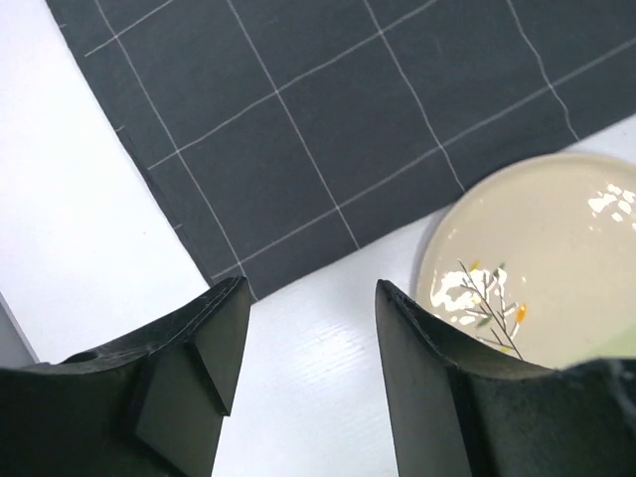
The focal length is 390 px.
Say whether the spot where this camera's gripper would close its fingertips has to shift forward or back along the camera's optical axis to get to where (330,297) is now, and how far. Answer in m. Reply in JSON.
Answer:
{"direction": "forward", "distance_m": 0.153}

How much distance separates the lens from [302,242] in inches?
11.70

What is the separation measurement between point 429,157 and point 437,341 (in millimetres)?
224

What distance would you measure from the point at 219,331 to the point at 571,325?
27.7 cm

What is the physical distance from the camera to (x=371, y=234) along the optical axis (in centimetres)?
29.2

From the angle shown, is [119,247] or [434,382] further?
[119,247]

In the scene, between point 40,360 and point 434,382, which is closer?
point 434,382

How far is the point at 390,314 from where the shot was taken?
0.362ft

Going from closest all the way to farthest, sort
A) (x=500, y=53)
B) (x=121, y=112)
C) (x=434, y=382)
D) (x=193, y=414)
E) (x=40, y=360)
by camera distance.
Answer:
(x=434, y=382), (x=193, y=414), (x=500, y=53), (x=121, y=112), (x=40, y=360)

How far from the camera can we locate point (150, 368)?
67 mm

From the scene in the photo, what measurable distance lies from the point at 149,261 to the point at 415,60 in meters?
0.257

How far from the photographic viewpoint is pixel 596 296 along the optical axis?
28.0cm

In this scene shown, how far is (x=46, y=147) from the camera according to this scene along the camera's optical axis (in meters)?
0.312

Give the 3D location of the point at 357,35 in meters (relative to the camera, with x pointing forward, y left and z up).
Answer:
(0.282, -0.025, 0.151)

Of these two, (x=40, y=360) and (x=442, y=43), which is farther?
(x=40, y=360)

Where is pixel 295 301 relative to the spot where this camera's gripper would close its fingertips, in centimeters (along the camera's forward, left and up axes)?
(15.6, 1.6, -3.0)

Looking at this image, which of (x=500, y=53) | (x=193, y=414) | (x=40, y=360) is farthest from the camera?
(x=40, y=360)

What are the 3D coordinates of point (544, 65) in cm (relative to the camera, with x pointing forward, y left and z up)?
(27.3, -15.7, 12.6)

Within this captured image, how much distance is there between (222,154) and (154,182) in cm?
5.9

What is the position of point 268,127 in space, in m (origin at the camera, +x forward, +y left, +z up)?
(0.291, 0.040, 0.086)

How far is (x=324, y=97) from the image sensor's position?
0.287 meters

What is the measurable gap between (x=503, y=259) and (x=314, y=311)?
0.479ft

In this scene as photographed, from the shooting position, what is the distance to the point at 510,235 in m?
0.281

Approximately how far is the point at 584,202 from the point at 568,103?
7.1 centimetres

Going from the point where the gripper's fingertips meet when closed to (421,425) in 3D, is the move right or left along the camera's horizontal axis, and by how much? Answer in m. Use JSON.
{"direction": "right", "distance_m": 0.024}

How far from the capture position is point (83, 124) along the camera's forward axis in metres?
0.307

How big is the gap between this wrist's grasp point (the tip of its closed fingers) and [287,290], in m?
0.158
